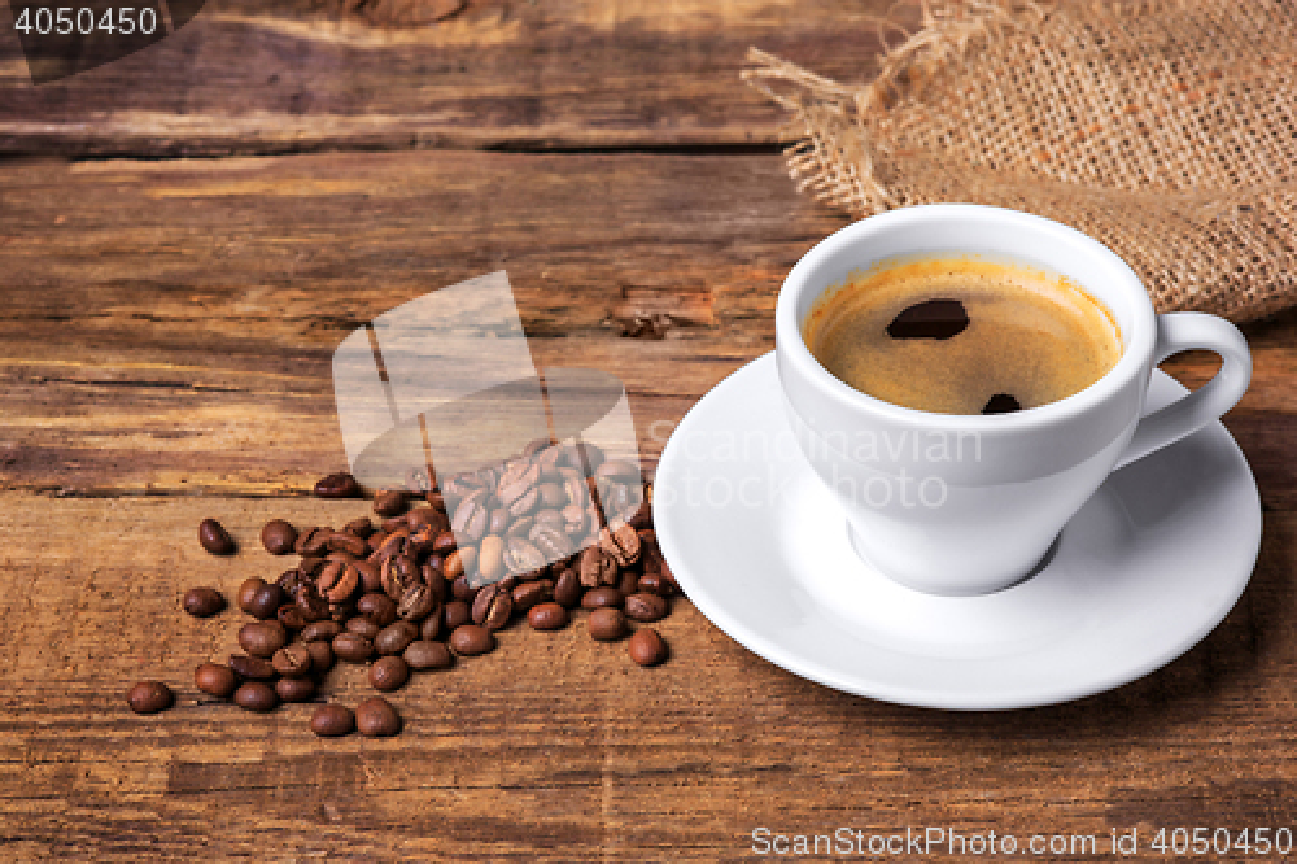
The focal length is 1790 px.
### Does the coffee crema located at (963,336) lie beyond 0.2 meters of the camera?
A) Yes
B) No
A

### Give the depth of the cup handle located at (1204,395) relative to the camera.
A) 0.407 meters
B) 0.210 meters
A

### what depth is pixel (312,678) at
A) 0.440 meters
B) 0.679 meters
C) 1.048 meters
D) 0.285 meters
A

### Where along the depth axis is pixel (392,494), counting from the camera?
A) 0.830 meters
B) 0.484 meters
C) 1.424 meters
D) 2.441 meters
B

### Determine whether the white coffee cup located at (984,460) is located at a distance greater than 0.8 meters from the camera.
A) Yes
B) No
B

